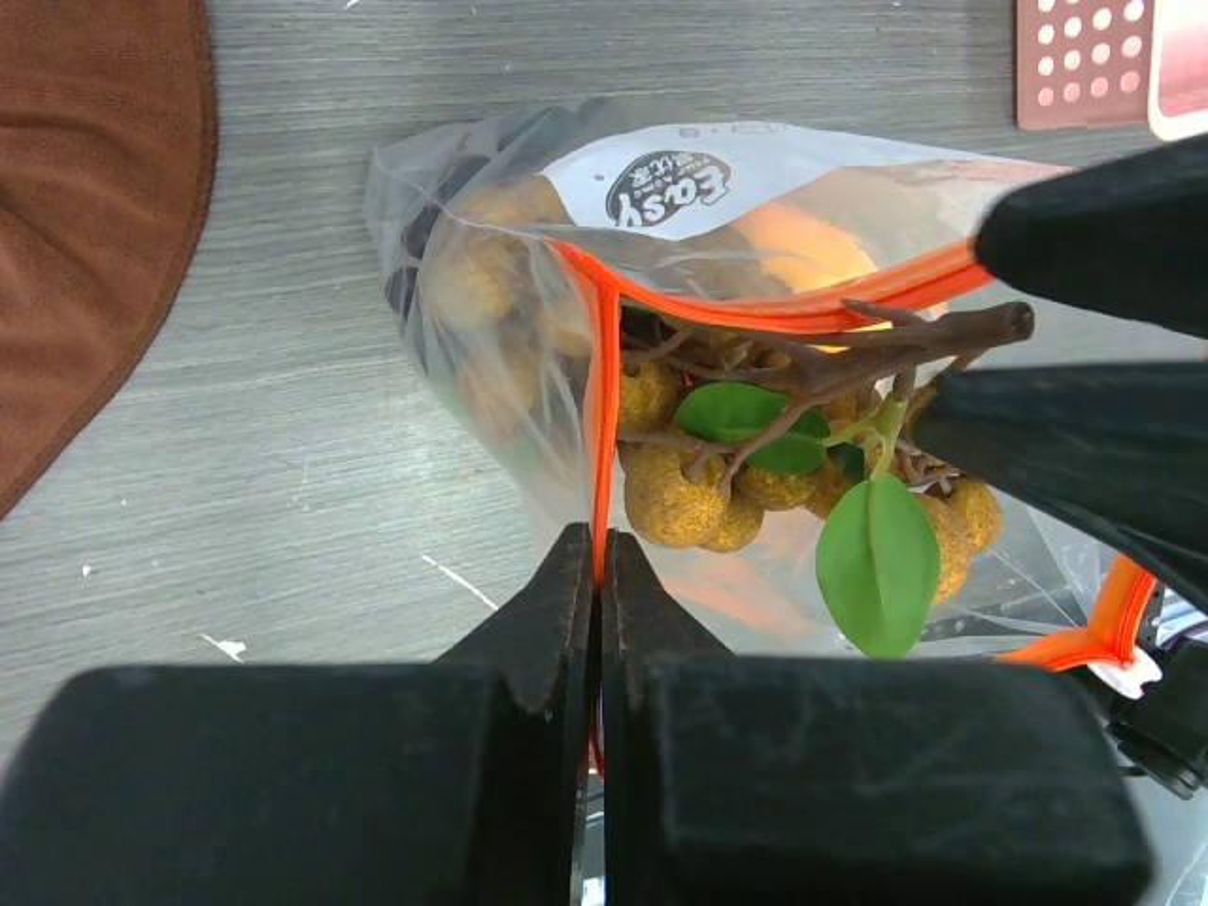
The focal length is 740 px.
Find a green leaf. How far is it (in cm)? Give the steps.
Pixel: (878, 548)
Opposite edges: (816, 566), (939, 566)
Size in pixels = 939 - 816 = 123 px
Physical size ~ 2.4 cm
Depth = focal length * physical size / size in pixels = 740 * 2.4 / 123 = 14.4 cm
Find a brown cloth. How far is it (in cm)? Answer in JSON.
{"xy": [106, 80], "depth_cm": 26.7}
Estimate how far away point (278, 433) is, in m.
0.325
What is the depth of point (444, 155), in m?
0.306
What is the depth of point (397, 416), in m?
0.340
